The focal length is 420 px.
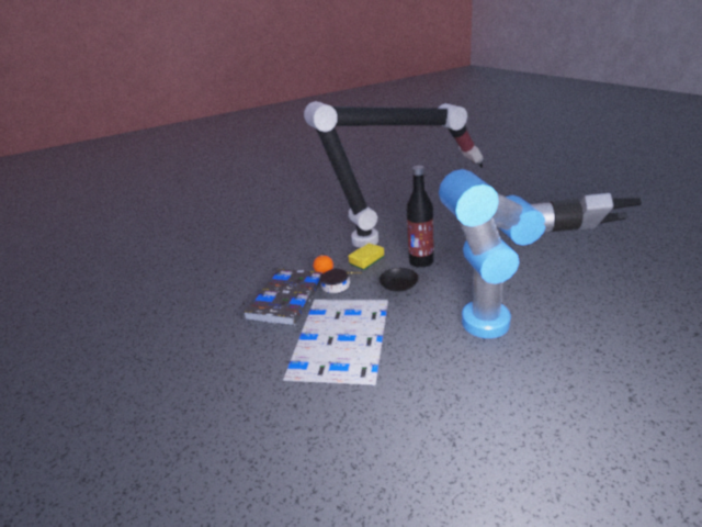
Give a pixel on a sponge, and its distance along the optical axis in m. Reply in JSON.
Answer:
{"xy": [366, 256], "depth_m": 1.303}

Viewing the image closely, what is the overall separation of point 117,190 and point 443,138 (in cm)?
177.2

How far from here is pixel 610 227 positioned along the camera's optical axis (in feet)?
4.395

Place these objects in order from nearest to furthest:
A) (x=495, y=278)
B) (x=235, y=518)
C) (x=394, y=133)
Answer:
(x=235, y=518)
(x=495, y=278)
(x=394, y=133)

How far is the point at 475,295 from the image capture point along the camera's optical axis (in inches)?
38.38

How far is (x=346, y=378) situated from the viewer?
3.074ft

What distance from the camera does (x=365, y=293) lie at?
1.196m

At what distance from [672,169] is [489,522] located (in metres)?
1.633

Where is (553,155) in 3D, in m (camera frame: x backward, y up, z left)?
(-1.924, 0.493, -0.924)

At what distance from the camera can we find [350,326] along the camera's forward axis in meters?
1.083

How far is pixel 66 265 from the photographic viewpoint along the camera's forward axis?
156.6 cm

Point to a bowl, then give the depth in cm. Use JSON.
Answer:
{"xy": [398, 279], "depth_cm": 122.9}

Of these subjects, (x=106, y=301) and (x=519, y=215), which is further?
(x=106, y=301)

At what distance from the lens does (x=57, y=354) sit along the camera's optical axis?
1.129 m

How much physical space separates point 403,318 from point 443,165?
1.123m

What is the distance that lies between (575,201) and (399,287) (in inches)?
19.23

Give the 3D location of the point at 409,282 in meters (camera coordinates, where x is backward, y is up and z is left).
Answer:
(-1.208, -0.055, -0.168)

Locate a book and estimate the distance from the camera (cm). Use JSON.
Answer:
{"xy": [284, 296], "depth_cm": 118.5}

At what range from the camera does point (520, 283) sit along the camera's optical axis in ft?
3.775

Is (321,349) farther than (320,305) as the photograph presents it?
No
